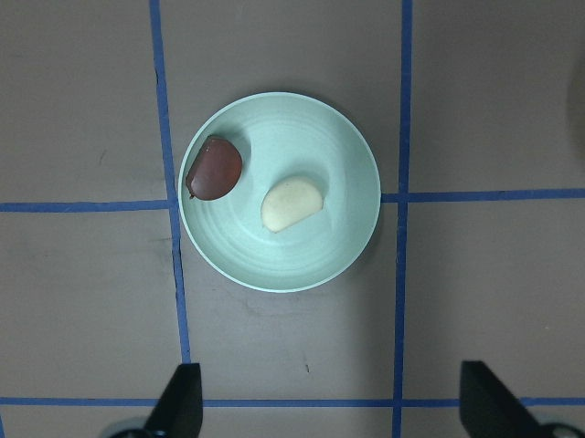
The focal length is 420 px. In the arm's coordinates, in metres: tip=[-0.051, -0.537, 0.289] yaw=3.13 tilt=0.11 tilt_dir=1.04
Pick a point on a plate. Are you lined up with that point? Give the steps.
Plate: at (287, 134)
Going straight down, the gripper lands at: (321, 221)
Gap right in the picture ≈ -0.034 m
Gap up in the picture ≈ 0.090 m
Picture right, in the arm's axes = (cos(yaw), sin(yaw)) = (cos(3.13), sin(3.13)) = (-1.000, 0.012)
Picture up, in the arm's axes = (-sin(yaw), cos(yaw)) = (-0.012, -1.000)
Move = gap right × picture right + gap up × picture up = -0.034 × (-1.000, 0.012) + 0.090 × (-0.012, -1.000) = (0.033, -0.090) m
Goal = tip + move = (-0.051, -0.537) + (0.033, -0.090) = (-0.018, -0.627) m
Length of the move = √(0.033² + (-0.090)²) = 0.096 m
Lined up (within 0.02 m)? 0.096 ≥ 0.02, so no
